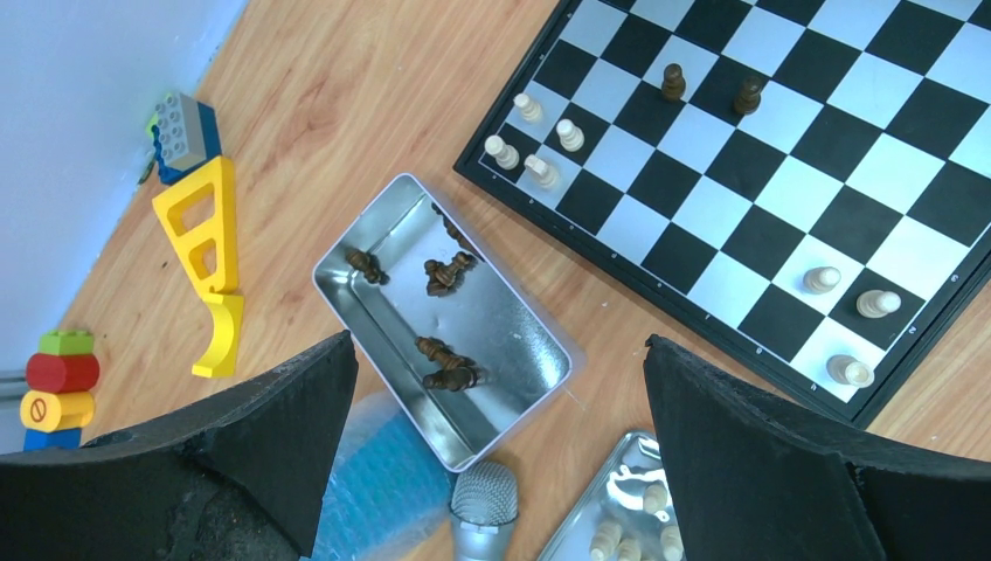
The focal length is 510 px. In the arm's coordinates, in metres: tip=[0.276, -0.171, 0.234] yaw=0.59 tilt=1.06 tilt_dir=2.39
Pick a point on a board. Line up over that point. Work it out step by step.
Board: at (707, 199)
Where the gripper would land: (618, 347)
Gap right in the image ~ 0.061 m
Gap up in the image ~ 0.094 m
Image right, in the arm's axes = (cos(yaw), sin(yaw)) = (cos(0.59), sin(0.59)) = (0.831, 0.556)
Image up, in the arm's axes = (-sin(yaw), cos(yaw)) = (-0.556, 0.831)
Move = gap right * image right + gap up * image up = 0.061 * (0.831, 0.556) + 0.094 * (-0.556, 0.831) = (-0.002, 0.112) m
Goal = tip + move = (0.276, -0.171) + (-0.002, 0.112) = (0.274, -0.059) m
Distance to move = sqrt((-0.002)**2 + 0.112**2) = 0.112 m
Lined up already (within 0.02 m)? 0.112 >= 0.02, so no
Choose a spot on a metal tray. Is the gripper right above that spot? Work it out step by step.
Metal tray: at (486, 320)
Where the gripper would land: (618, 347)
Gap right in the image ~ -0.099 m
Gap up in the image ~ 0.019 m
Image right, in the arm's axes = (cos(yaw), sin(yaw)) = (cos(0.59), sin(0.59)) = (0.831, 0.556)
Image up, in the arm's axes = (-sin(yaw), cos(yaw)) = (-0.556, 0.831)
Move = gap right * image right + gap up * image up = -0.099 * (0.831, 0.556) + 0.019 * (-0.556, 0.831) = (-0.093, -0.039) m
Goal = tip + move = (0.276, -0.171) + (-0.093, -0.039) = (0.183, -0.210) m
Distance to move = sqrt((-0.093)**2 + (-0.039)**2) = 0.101 m
Lined up (within 0.02 m)? 0.101 >= 0.02, so no
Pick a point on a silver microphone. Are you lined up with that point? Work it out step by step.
Silver microphone: at (483, 499)
Where the gripper would land: (618, 347)
Gap right in the image ~ -0.085 m
Gap up in the image ~ -0.102 m
Image right, in the arm's axes = (cos(yaw), sin(yaw)) = (cos(0.59), sin(0.59)) = (0.831, 0.556)
Image up, in the arm's axes = (-sin(yaw), cos(yaw)) = (-0.556, 0.831)
Move = gap right * image right + gap up * image up = -0.085 * (0.831, 0.556) + (-0.102) * (-0.556, 0.831) = (-0.014, -0.132) m
Goal = tip + move = (0.276, -0.171) + (-0.014, -0.132) = (0.262, -0.303) m
Distance to move = sqrt((-0.014)**2 + (-0.132)**2) = 0.133 m
Lined up (within 0.02 m)? 0.133 >= 0.02, so no
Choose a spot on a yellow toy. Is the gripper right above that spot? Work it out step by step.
Yellow toy: at (215, 367)
Where the gripper would land: (618, 347)
Gap right in the image ~ -0.354 m
Gap up in the image ~ -0.022 m
Image right, in the arm's axes = (cos(yaw), sin(yaw)) = (cos(0.59), sin(0.59)) = (0.831, 0.556)
Image up, in the arm's axes = (-sin(yaw), cos(yaw)) = (-0.556, 0.831)
Move = gap right * image right + gap up * image up = -0.354 * (0.831, 0.556) + (-0.022) * (-0.556, 0.831) = (-0.282, -0.215) m
Goal = tip + move = (0.276, -0.171) + (-0.282, -0.215) = (-0.006, -0.386) m
Distance to move = sqrt((-0.282)**2 + (-0.215)**2) = 0.355 m
Lined up (within 0.02 m)? 0.355 >= 0.02, so no
